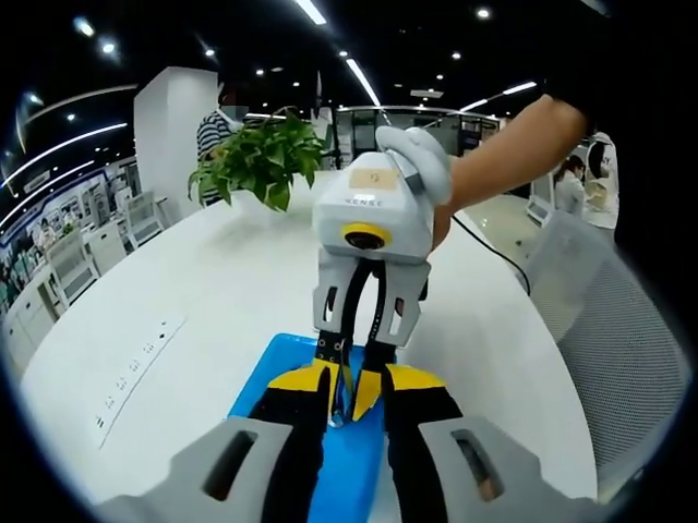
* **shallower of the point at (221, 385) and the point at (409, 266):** the point at (409, 266)
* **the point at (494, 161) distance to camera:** 188 millimeters
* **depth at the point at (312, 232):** 595 millimeters
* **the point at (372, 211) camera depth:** 112 millimeters
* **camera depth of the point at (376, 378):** 148 millimeters
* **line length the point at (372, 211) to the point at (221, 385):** 255 millimeters
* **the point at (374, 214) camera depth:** 112 millimeters
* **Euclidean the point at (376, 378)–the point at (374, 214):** 112 millimeters
